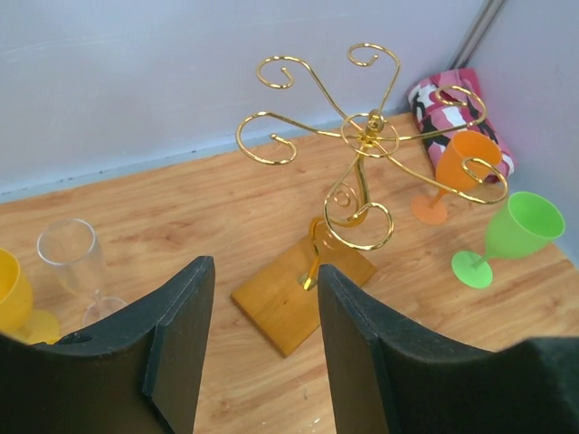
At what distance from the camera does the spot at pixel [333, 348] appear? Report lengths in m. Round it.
0.11 m.
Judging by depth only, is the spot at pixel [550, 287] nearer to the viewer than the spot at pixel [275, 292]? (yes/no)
No.
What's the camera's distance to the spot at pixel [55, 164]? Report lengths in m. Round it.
0.64 m.
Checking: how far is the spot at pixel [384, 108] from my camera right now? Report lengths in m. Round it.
0.94 m.
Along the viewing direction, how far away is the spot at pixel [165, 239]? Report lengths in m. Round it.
0.62 m.
